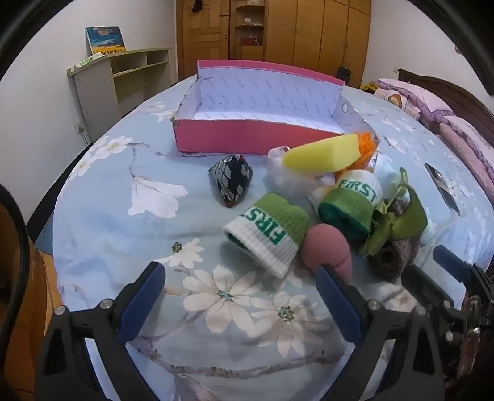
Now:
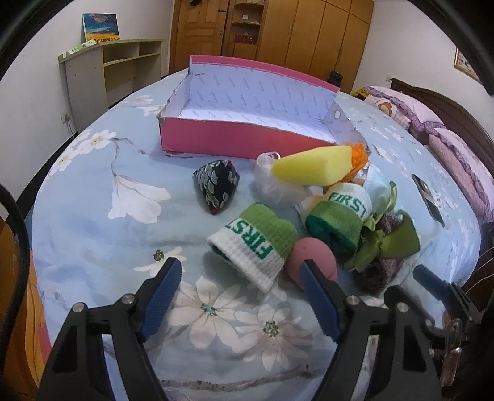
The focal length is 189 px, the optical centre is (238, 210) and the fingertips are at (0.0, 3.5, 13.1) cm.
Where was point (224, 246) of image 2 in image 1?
[239, 232]
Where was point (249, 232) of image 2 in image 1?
[262, 218]
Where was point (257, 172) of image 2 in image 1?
[270, 165]
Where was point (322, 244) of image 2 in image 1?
[335, 230]
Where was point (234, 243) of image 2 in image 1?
[248, 229]
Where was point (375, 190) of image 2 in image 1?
[386, 177]
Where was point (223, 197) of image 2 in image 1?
[238, 190]
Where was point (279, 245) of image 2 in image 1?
[292, 230]
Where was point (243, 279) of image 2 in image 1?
[259, 267]
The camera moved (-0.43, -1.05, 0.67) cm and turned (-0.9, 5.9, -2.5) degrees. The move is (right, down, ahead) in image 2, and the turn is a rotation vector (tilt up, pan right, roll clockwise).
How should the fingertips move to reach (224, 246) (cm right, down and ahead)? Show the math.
Match in image 1: (239, 232)
Lens distortion: small
Without the rotation = (239, 232) rotated by (0.9, -5.9, 2.5) degrees = (219, 229)
Parallax in y = 229 - 246 = -17 px
Pixels from centre = 229 - 210 = 19 px
Depth = (focal length · move down - pixels from centre · move ahead) / parallax = (189 · (-1.05) - 19 · 0.67) / (-17) = (-198.45 - 12.73) / (-17) = -211.18 / (-17) = 12.4 cm
Right of the camera = (x - centre x) · depth / focal length = (224 - 238) · 12.4 / 189 = -0.9 cm
Down from the camera = (y - centre y) · depth / focal length = (246 - 210) · 12.4 / 189 = 2.4 cm
From the fingertips = (right, down, depth) - fingertips = (-0.9, 2.4, 12.4) - (0.0, 3.5, 13.1) = (-0.9, -1.1, -0.7) cm
Is that point where the fingertips would close? maybe
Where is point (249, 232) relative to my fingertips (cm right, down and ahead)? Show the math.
Match in image 1: (262, 218)
Lens distortion: small
Without the rotation = (262, 218) rotated by (0.9, -5.9, 2.5) degrees = (242, 216)
Parallax in y = 216 - 232 = -16 px
Pixels from centre = 216 - 210 = 6 px
Depth = (focal length · move down - pixels from centre · move ahead) / parallax = (189 · (-1.05) - 6 · 0.67) / (-16) = (-198.45 - 4.02) / (-16) = -202.47 / (-16) = 12.7 cm
Right of the camera = (x - centre x) · depth / focal length = (249 - 238) · 12.7 / 189 = 0.7 cm
Down from the camera = (y - centre y) · depth / focal length = (232 - 210) · 12.7 / 189 = 1.5 cm
From the fingertips = (right, down, depth) - fingertips = (0.7, 1.5, 12.7) - (0.0, 3.5, 13.1) = (0.7, -2.0, -0.4) cm
Is that point where the fingertips would close? no
